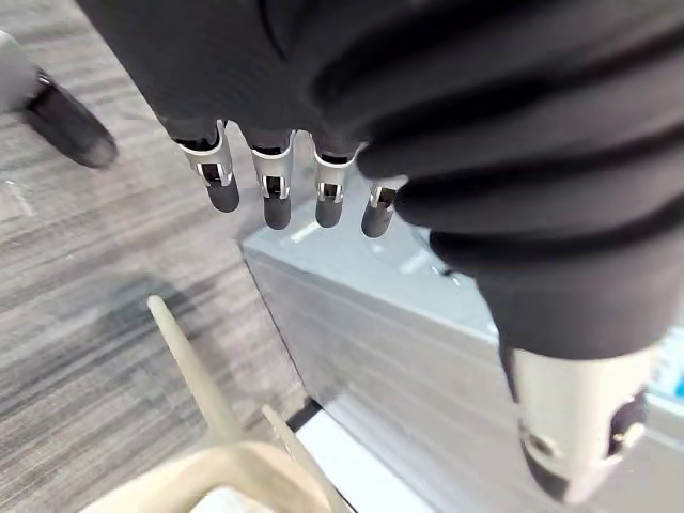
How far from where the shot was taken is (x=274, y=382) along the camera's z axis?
829 millimetres

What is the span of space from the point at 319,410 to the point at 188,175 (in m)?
0.692

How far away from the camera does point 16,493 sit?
54.5 centimetres

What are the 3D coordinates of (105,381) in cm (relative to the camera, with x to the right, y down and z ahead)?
(-45.2, 20.8, 60.2)

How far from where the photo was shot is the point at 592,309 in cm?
5.9

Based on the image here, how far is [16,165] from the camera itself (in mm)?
468

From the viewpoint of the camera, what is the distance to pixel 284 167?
15.1 centimetres

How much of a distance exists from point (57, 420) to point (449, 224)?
787 mm

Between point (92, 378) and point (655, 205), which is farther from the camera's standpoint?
point (92, 378)

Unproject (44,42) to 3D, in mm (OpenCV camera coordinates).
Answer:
(-431, -323, 445)

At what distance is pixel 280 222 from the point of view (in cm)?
20.2

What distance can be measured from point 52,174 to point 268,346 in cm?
52.3

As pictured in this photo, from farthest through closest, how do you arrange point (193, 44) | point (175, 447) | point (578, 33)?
1. point (175, 447)
2. point (193, 44)
3. point (578, 33)

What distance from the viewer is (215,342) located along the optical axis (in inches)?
28.11

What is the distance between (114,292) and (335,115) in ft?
2.218

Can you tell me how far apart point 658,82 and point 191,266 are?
0.712 m

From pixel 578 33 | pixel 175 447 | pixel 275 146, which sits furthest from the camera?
pixel 175 447

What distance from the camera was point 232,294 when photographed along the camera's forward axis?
717 mm

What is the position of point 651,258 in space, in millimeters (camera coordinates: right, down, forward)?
(47, -2, 50)

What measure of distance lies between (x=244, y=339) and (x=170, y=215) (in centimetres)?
31.7

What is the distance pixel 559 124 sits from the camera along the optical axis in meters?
0.043

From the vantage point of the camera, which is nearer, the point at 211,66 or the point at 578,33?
the point at 578,33
